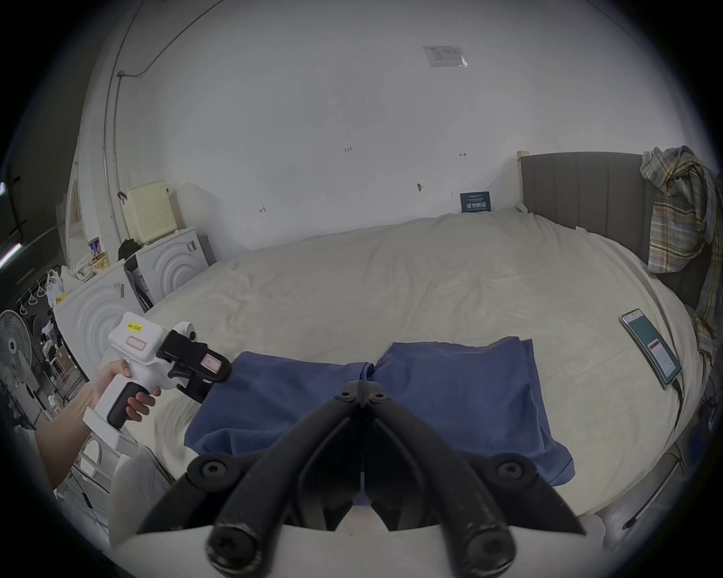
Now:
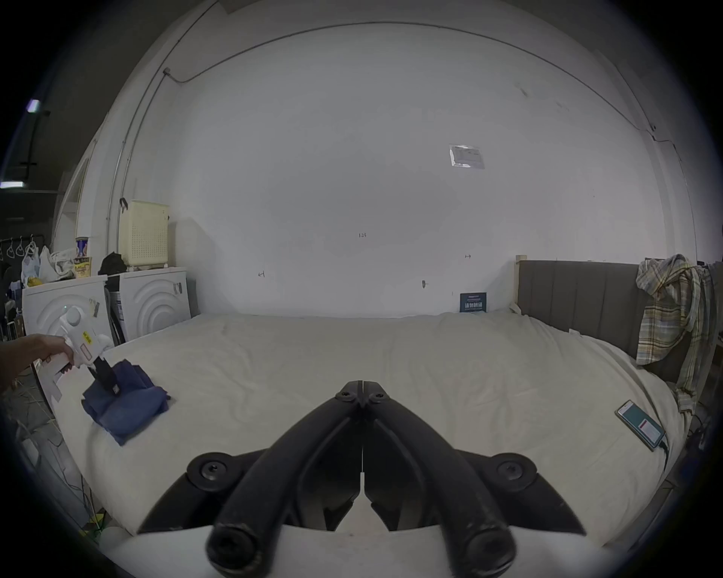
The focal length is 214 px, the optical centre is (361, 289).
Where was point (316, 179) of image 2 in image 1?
[292, 108]
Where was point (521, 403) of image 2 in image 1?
[497, 289]
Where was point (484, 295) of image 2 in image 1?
[486, 194]
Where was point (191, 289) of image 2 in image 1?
[204, 243]
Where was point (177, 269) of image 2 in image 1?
[186, 230]
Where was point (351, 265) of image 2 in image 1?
[342, 180]
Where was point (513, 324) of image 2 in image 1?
[514, 220]
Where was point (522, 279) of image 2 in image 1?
[525, 176]
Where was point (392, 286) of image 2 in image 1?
[387, 193]
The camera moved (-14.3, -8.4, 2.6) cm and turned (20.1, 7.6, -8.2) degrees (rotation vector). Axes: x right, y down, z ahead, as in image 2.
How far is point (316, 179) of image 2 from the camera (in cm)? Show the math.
Match in image 1: (292, 108)
Lens distortion: too large to triangulate
Estimated depth ≈ 114.5 cm
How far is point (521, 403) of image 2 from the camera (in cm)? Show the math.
Match in image 1: (497, 289)
Lens distortion: too large to triangulate
Estimated depth ≈ 32.8 cm
